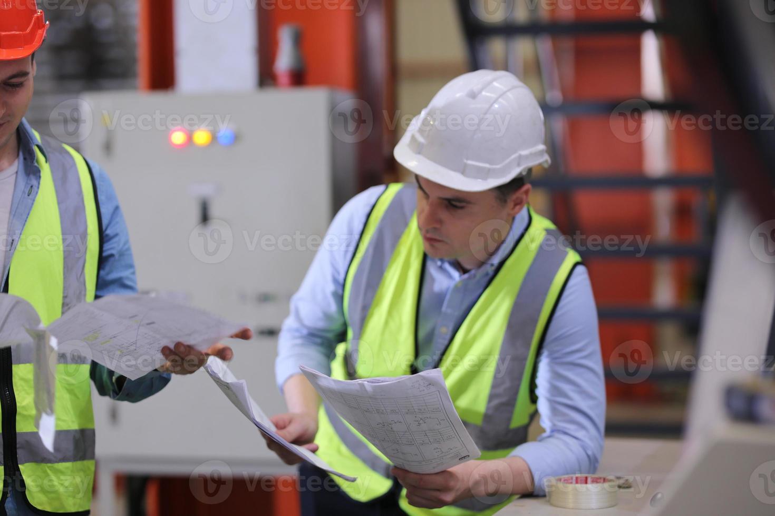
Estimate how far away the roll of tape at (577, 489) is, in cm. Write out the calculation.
Edge pixels: (545, 491), (618, 491)
Real size ≈ 10.7 cm
Size in the image = 618 - 545 = 73 px
Focal length ≈ 2880 px
Depth = focal length * real size / size in the image = 2880 * 10.7 / 73 = 422.1 cm
